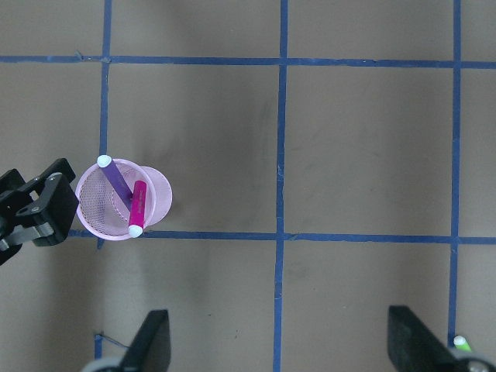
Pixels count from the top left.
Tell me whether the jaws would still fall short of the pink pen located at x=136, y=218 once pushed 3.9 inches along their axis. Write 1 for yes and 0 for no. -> 1
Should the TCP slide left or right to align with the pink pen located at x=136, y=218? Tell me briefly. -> To line up with the pink pen located at x=136, y=218, the gripper must shift left.
